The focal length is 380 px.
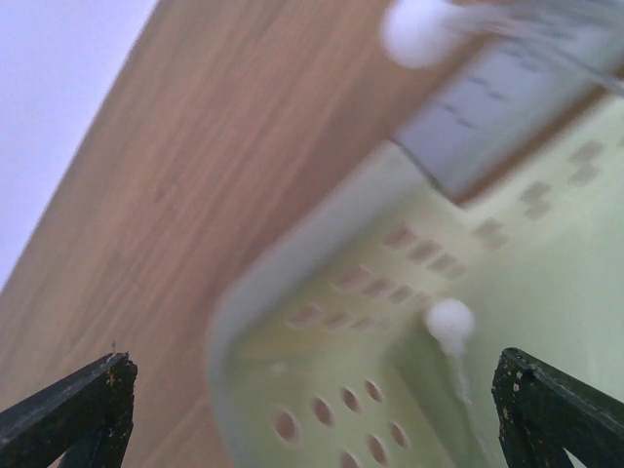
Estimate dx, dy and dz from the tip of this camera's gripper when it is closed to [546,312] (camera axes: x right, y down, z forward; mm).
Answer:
(75, -10, 27)

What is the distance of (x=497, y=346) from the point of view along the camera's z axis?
0.128 m

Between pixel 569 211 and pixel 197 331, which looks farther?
pixel 197 331

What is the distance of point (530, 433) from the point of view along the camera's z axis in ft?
0.263

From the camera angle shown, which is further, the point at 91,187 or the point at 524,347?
the point at 91,187

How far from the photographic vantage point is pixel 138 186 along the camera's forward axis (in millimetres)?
258

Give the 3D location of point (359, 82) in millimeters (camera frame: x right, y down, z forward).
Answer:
(23, -73, 179)

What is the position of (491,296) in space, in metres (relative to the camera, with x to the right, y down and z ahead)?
(0.063, 0.020, 0.132)

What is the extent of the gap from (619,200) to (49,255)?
0.363 meters

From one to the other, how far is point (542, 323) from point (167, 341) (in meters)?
0.183

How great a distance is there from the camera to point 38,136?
32.7 cm

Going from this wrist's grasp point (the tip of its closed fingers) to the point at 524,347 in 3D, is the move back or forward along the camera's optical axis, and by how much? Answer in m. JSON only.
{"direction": "forward", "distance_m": 0.028}

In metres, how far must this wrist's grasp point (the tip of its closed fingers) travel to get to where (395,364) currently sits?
0.060

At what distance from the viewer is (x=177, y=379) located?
0.204m

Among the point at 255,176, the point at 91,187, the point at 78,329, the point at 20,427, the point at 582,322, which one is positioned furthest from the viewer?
the point at 91,187

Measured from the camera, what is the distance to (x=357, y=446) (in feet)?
0.399

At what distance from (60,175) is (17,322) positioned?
136mm

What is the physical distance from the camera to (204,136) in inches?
9.12

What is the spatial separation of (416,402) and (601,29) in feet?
0.475

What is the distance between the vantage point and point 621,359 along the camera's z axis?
0.361ft

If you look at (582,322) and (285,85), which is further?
(285,85)

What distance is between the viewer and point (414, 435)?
0.133 meters

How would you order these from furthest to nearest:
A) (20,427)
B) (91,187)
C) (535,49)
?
(91,187) → (535,49) → (20,427)

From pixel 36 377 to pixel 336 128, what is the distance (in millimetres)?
285

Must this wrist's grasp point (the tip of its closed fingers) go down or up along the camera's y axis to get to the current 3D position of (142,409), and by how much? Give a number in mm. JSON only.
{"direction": "down", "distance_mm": 62}

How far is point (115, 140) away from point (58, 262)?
0.349ft

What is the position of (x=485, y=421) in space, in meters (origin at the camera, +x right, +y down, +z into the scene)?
(0.058, 0.061, 0.127)
